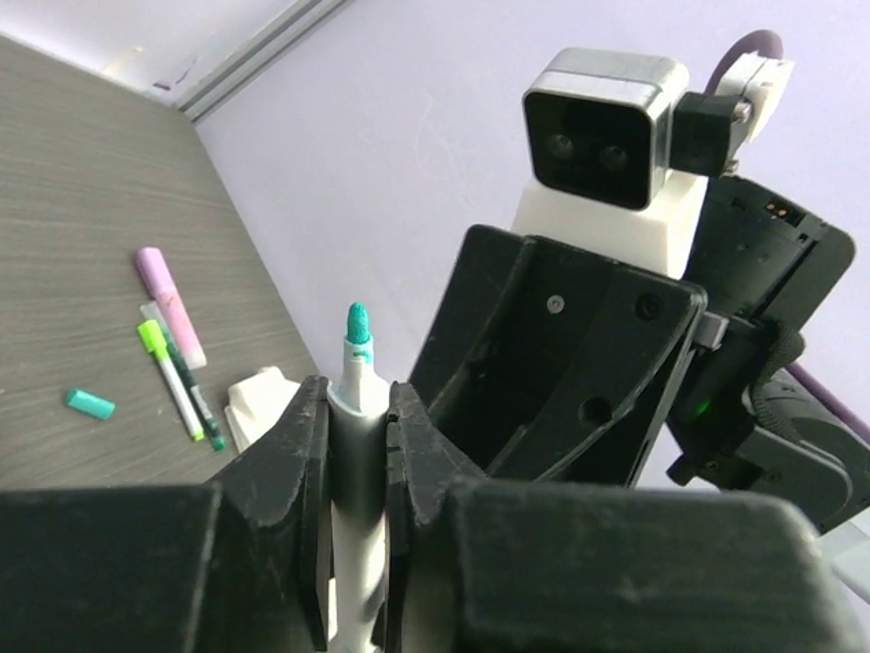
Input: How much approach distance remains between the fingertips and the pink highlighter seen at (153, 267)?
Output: 294 millimeters
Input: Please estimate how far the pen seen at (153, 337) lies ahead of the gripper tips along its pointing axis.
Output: 225 millimeters
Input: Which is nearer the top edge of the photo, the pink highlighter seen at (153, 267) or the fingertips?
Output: The pink highlighter seen at (153, 267)
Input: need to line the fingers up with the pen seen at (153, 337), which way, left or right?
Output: Left
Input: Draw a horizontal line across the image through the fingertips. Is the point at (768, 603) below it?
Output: Yes
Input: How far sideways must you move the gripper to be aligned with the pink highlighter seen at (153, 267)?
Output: Left 185 millimeters
